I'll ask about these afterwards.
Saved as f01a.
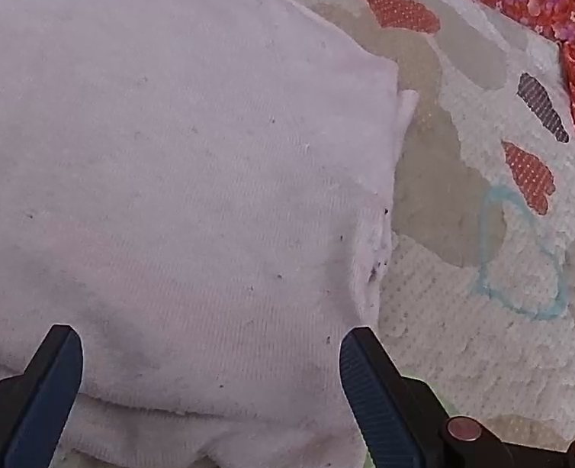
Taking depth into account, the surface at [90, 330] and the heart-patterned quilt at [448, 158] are 0.242 metres apart.
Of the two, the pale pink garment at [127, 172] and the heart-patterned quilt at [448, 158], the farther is the heart-patterned quilt.
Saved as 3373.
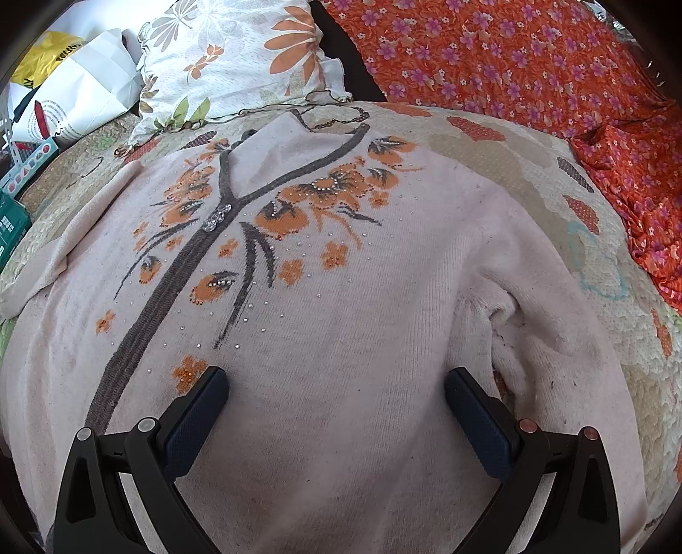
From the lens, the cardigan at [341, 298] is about 0.127 metres away.
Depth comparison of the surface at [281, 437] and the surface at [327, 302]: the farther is the surface at [327, 302].
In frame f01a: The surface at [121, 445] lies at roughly 0.128 metres from the camera.
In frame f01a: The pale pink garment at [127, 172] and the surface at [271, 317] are 0.070 metres apart.
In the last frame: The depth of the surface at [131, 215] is 0.192 metres.
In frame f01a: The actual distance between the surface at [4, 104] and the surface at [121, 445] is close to 0.123 metres.
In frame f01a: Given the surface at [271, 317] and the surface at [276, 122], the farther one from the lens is the surface at [276, 122].
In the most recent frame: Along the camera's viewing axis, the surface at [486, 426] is 0.067 metres out.
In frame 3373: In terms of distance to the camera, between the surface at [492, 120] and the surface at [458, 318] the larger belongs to the surface at [492, 120].
